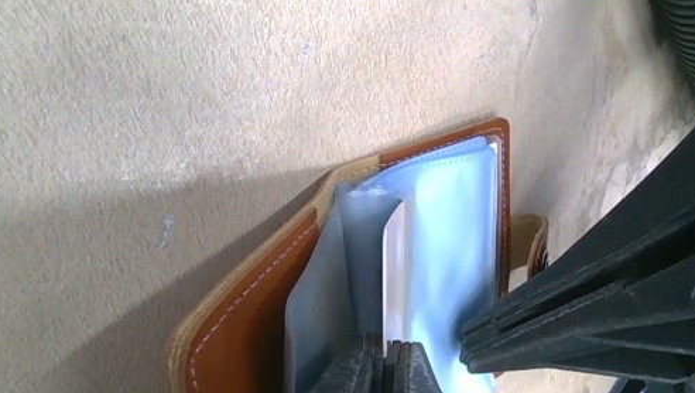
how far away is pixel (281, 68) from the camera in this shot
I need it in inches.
Pixel (281, 68) sits about 5.9 in away.
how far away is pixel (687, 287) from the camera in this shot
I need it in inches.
Pixel (687, 287) sits about 5.9 in away.
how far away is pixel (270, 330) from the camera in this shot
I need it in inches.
Pixel (270, 330) sits about 6.1 in away.
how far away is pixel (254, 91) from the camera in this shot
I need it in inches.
Pixel (254, 91) sits about 5.8 in away.
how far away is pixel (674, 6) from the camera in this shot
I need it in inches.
Pixel (674, 6) sits about 10.2 in away.
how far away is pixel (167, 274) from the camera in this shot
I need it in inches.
Pixel (167, 274) sits about 5.5 in away.
